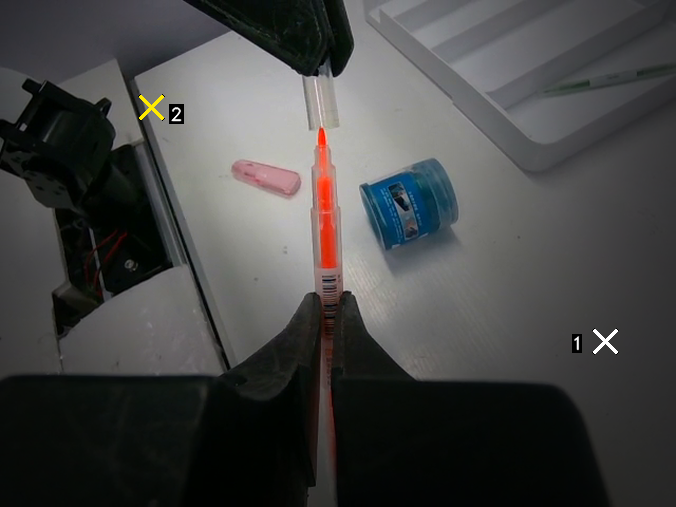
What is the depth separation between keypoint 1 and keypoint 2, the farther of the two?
0.231 m
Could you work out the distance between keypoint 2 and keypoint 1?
0.587 m
